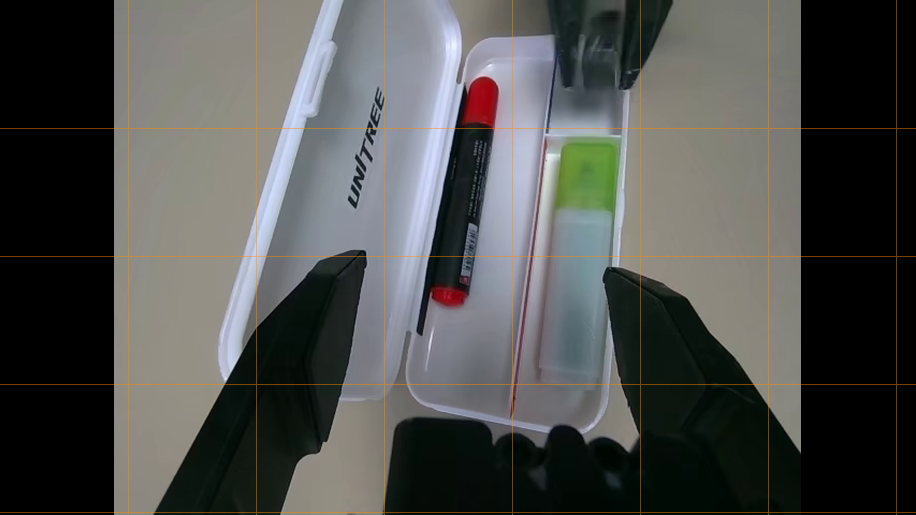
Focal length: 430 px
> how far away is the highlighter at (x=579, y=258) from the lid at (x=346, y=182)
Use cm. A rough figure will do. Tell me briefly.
Looks like 11 centimetres.
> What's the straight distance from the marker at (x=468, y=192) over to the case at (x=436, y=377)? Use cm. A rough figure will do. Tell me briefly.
About 9 centimetres.
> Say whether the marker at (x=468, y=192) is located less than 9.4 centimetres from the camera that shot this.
no
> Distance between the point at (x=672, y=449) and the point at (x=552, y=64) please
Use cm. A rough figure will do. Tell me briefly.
It's about 22 centimetres.
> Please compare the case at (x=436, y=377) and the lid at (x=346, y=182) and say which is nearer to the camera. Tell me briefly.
It looks like the lid is nearer.
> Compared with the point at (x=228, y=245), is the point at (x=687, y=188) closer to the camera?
yes
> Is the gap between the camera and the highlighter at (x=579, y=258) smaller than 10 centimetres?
no
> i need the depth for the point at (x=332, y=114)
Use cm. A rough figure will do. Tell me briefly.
The depth is 16 centimetres.
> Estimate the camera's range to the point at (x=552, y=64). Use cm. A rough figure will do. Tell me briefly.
Around 23 centimetres.
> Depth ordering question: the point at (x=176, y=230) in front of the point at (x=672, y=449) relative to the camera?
no
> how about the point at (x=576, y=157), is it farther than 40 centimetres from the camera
no
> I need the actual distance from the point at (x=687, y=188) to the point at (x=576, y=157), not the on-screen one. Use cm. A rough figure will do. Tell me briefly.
That's roughly 5 centimetres.
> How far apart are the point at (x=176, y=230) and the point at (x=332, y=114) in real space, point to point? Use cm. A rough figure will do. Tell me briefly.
About 18 centimetres apart.
